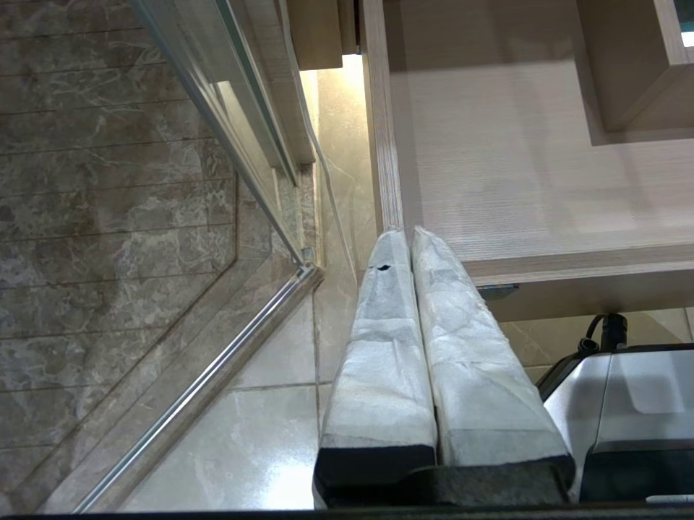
Give me the range from the camera to the spot at pixel (221, 357).
Approximately 55.5 cm.
I want to know how far the spot at pixel (273, 328) is from the camera.
Approximately 58.2 cm.
Distance of the spot at pixel (194, 221) from the lens?
Approximately 61.8 cm.
distance camera the spot at pixel (602, 338)
Approximately 42.4 cm.
Of the spot at pixel (0, 168) and the spot at pixel (671, 428), which sits deeper in the scene?
The spot at pixel (0, 168).
distance the spot at pixel (221, 357) and the spot at pixel (273, 328)
Approximately 7.0 cm.
